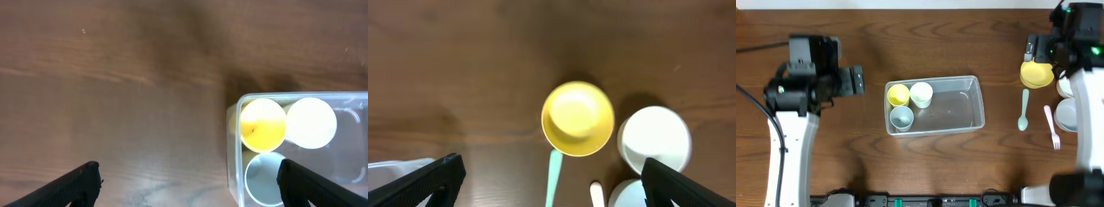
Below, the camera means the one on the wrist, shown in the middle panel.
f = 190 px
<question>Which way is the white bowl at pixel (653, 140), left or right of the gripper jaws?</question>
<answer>right</answer>
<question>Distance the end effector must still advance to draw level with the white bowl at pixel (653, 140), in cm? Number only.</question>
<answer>22.3</answer>
